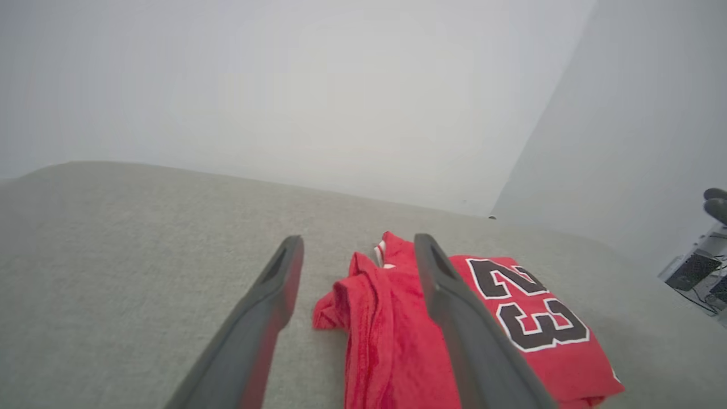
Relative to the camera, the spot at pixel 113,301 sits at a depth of 0.207 metres.
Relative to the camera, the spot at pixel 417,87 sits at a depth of 0.607 metres.
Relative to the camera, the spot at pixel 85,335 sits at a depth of 0.181 metres.
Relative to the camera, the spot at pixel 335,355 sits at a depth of 0.207 metres.
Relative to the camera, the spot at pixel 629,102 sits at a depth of 0.693 metres.
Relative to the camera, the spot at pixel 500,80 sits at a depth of 0.625 metres.
